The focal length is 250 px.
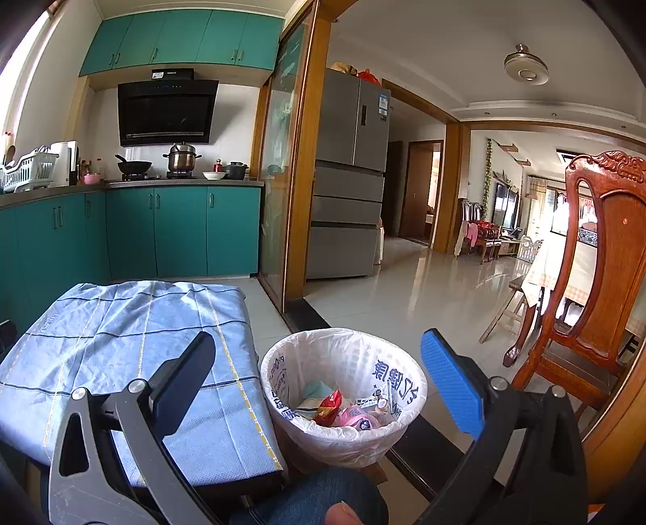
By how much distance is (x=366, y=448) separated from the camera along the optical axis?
0.289 m

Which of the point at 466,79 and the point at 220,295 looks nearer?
the point at 220,295

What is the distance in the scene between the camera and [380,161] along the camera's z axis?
2.037 meters

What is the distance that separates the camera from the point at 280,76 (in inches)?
60.99

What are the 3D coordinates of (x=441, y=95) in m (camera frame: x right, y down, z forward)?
(1.803, -2.465, 2.758)

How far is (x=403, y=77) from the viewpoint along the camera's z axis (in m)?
2.493

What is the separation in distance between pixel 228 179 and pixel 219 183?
0.178 m

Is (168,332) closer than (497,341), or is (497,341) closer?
(168,332)

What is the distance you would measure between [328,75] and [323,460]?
222.4cm

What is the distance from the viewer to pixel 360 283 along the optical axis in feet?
7.291

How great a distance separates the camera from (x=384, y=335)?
1416mm

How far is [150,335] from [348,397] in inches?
17.53

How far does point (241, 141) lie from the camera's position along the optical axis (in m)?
2.104

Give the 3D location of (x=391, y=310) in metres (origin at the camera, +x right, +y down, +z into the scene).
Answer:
(0.522, 0.357, 1.755)

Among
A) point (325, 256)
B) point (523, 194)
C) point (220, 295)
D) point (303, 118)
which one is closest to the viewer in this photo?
point (220, 295)

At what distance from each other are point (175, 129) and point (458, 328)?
9.120 ft

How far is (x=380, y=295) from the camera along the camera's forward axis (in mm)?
2002

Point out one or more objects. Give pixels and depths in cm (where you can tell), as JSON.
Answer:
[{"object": "carved wooden chair", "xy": [611, 269]}, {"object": "grey fridge", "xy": [347, 177], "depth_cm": 194.7}, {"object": "white-lined trash bin", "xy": [343, 391]}]
